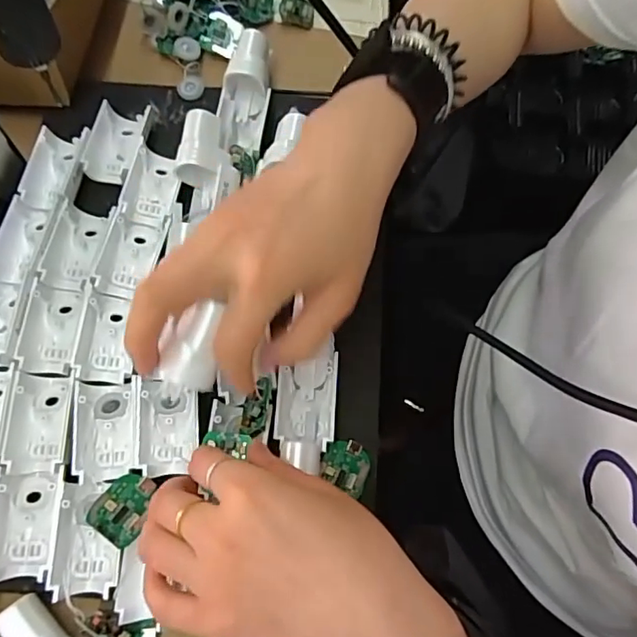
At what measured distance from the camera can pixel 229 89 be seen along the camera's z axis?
38.1cm

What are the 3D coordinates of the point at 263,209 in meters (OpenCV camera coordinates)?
(-0.024, -0.047, 0.238)

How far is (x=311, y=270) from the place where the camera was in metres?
0.242

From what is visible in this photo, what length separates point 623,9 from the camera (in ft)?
0.923

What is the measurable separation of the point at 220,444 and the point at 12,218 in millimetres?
204

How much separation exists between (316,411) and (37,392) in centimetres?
16.6

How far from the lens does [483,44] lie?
34.1cm

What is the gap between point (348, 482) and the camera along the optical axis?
314 millimetres

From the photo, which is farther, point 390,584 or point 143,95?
point 143,95

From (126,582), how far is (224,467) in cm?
10.8

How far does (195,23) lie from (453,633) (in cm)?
44.0

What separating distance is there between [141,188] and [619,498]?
1.103 feet

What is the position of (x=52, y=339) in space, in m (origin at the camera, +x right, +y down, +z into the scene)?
(-0.165, 0.013, 0.338)

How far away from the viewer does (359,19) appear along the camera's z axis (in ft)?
1.509

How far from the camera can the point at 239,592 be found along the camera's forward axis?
21.6 cm

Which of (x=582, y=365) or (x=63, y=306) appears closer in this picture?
(x=582, y=365)

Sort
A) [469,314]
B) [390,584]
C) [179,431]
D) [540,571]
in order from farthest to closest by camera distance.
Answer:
[469,314]
[540,571]
[179,431]
[390,584]

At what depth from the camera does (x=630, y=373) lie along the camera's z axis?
0.261 meters

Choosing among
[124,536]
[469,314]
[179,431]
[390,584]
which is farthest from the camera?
[469,314]

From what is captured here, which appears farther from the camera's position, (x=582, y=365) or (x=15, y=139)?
(x=15, y=139)

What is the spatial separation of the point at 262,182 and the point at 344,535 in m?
0.156

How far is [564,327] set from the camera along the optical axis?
0.313 metres

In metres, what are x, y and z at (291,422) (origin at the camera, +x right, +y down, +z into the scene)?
(-0.016, 0.063, 0.328)
